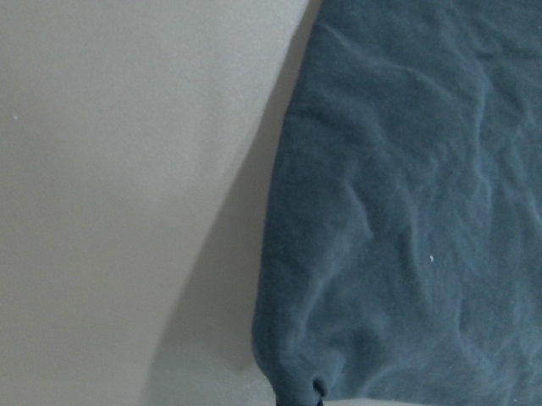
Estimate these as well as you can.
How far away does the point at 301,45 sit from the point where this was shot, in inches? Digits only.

6.3

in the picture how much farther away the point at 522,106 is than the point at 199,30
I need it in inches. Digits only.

2.4

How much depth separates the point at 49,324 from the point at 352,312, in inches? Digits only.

1.4

